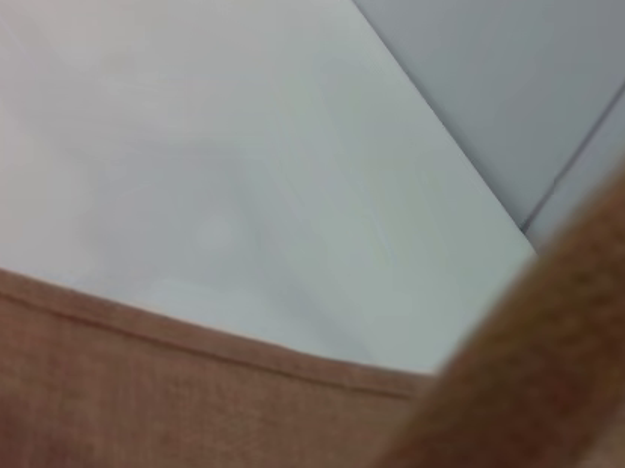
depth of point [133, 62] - 18.3 in
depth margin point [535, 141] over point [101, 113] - 2.8 in
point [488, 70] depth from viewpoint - 20.7 in
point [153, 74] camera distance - 18.2 in
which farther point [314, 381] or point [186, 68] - Point [186, 68]
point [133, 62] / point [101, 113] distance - 2.1 in
